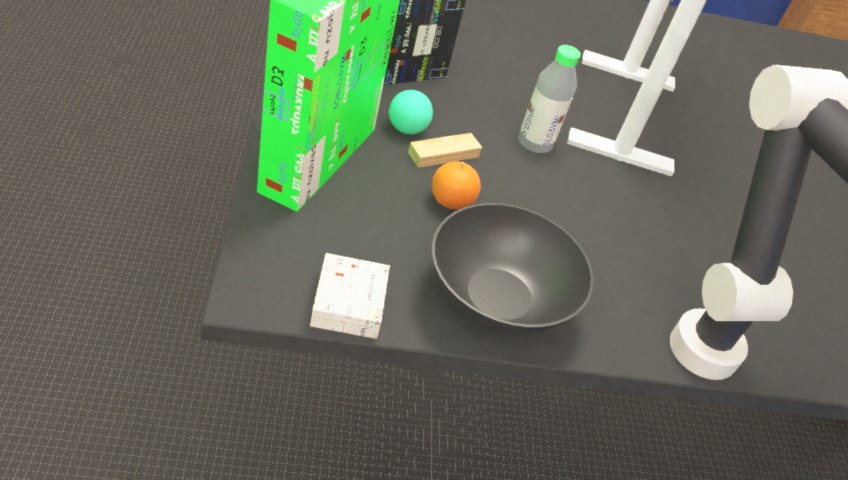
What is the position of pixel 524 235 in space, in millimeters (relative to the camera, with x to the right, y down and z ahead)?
(122, -5, 972)

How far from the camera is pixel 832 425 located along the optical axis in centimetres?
193.4

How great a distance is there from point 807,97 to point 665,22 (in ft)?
2.67

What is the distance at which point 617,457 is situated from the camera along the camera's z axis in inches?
68.82

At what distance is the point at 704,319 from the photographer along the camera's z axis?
0.90 m

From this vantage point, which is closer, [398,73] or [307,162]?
[307,162]

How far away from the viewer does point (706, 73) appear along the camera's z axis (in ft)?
4.63

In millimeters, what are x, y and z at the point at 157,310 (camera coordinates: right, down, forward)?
(-593, 157, 1777)

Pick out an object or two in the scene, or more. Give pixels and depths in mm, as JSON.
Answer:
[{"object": "bottle", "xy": [550, 102], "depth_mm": 1090}, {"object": "ball", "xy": [410, 112], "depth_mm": 1077}]

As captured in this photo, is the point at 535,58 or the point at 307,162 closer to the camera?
the point at 307,162

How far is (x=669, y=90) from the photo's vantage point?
134.3 centimetres

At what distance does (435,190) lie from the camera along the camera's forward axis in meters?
1.00

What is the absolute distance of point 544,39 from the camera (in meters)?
1.38

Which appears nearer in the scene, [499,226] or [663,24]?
[499,226]

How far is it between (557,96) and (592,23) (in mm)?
445

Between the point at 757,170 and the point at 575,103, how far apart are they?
0.48m

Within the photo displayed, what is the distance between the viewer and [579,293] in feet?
2.98

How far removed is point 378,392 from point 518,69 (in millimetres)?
796
